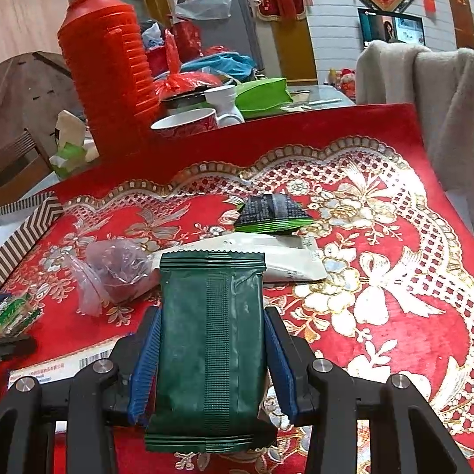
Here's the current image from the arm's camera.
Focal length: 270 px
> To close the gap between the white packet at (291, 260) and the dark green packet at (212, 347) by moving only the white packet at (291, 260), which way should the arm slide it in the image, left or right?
left
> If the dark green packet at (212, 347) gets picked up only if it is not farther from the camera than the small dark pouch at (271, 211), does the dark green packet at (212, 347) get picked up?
yes
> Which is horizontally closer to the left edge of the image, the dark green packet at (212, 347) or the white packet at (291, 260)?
the dark green packet
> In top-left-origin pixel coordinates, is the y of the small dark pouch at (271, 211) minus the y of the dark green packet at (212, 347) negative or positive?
negative
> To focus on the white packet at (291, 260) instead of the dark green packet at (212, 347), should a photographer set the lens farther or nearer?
farther
